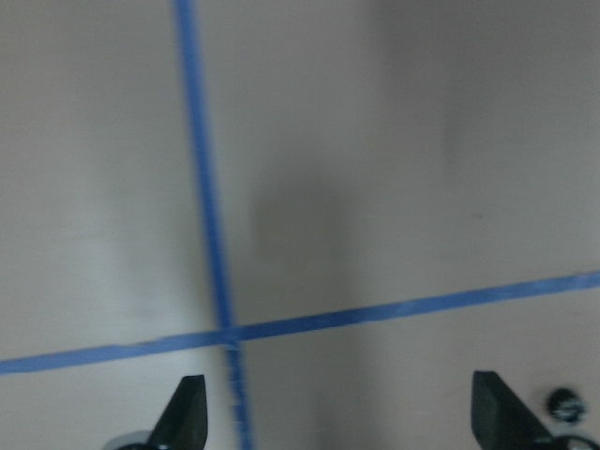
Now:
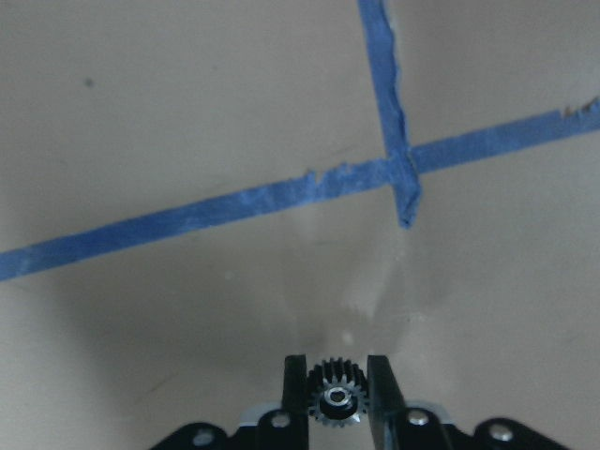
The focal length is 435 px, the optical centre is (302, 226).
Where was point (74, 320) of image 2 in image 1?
[401, 347]
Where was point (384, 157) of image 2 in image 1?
out of view
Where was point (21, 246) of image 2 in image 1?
[384, 300]
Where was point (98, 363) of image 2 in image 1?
[407, 376]
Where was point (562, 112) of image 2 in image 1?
out of view
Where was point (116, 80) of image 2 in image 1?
[468, 213]
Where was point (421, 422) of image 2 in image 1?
on the gripper
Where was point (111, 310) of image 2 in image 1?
[425, 343]
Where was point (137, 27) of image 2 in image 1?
[488, 188]
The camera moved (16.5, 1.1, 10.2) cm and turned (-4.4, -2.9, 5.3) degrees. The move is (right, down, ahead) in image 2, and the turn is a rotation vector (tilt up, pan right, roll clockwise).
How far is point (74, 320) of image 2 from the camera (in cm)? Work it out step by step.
Match in image 1: (401, 347)
Lens distortion: small
With the camera's turn undone = (401, 347) rotated by (4.4, 2.9, -5.3) degrees = (432, 303)
Parallax in x = 432 - 74 = 358 px
Pixels from centre = 432 - 302 = 130 px
Depth = (focal length * move right - pixels from centre * move ahead) / parallax = (435 * 16.5 - 130 * 10.2) / 358 = (7177.5 - 1326) / 358 = 5851.5 / 358 = 16.3 cm
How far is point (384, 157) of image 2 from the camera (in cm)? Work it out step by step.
Match in image 1: out of view, so can't triangulate
Depth ~ 14.9 cm
